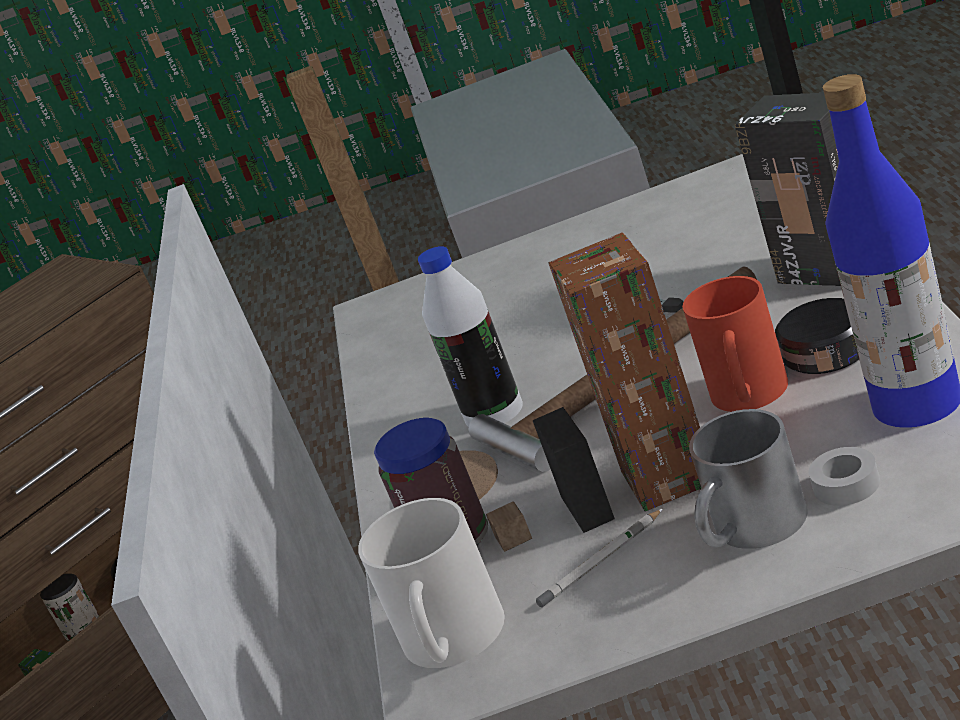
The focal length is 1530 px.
Find the distance between the mug at x=749, y=487 and the box at x=631, y=366. 0.14m.
From the bottle at x=886, y=273, how far is the jar at x=428, y=469? 0.41m.
What's the camera's distance to the box at x=631, y=366? 1.25m.
In this image, is the jar at x=428, y=469 over 3m away from the camera? Answer yes or no. No.
Does the gap between the lens and the bottle at x=886, y=273 exceed 2m? Answer yes or no. No.
Please compute the straight-line distance between the point at x=850, y=164 and the point at x=742, y=101. 3.34m.
Out of the point at x=65, y=462 and the point at x=850, y=164, which one is the farther away? The point at x=65, y=462.
